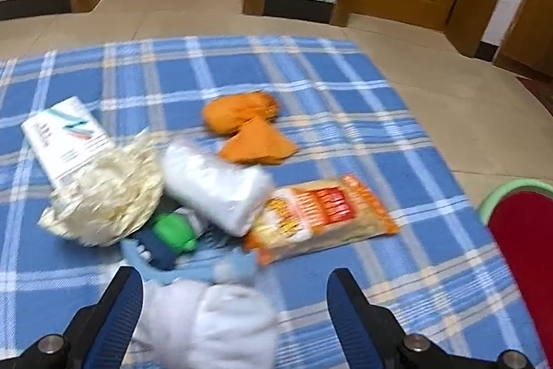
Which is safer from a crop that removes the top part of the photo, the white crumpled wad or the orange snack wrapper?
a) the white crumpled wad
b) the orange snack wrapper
a

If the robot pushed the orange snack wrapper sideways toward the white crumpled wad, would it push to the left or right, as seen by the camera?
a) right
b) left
b

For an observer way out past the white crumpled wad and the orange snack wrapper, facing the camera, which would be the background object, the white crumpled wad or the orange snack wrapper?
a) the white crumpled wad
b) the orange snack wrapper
a

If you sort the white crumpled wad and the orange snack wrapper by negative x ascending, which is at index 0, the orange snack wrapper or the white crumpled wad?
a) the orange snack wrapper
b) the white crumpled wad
a

